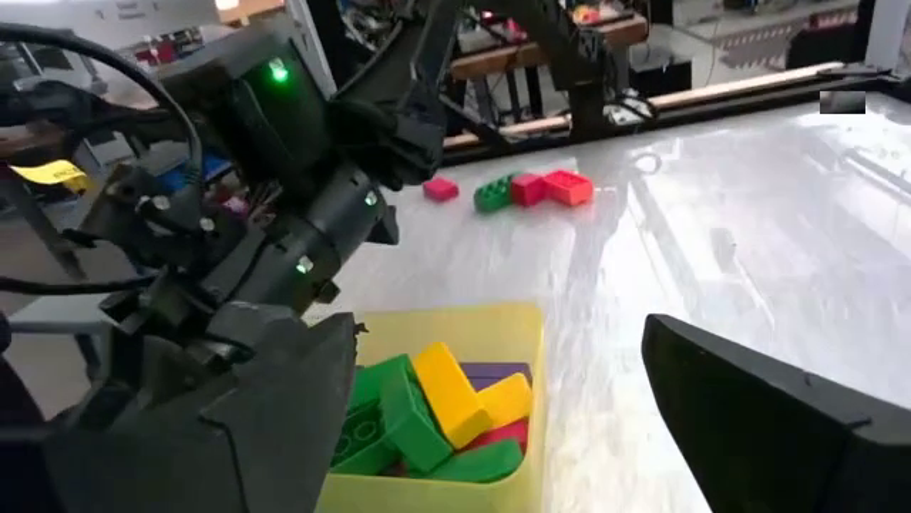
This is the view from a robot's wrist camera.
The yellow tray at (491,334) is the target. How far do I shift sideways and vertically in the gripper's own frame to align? right 1.4 cm and down 9.8 cm
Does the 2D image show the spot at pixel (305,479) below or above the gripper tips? below
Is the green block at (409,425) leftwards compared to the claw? yes
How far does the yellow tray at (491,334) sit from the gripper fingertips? about 20.0 cm
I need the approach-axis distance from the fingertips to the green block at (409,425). about 9.7 cm
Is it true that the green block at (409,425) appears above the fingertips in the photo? no
